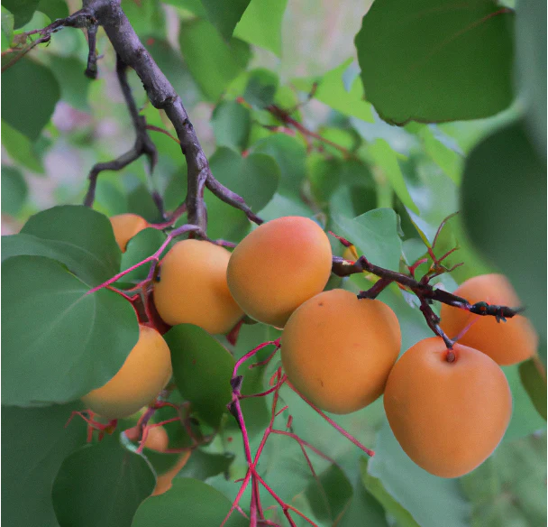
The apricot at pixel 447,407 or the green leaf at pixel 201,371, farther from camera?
green leaf
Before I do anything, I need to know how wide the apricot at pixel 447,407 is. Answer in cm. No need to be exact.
4
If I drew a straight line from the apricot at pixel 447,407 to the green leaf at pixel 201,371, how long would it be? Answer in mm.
106
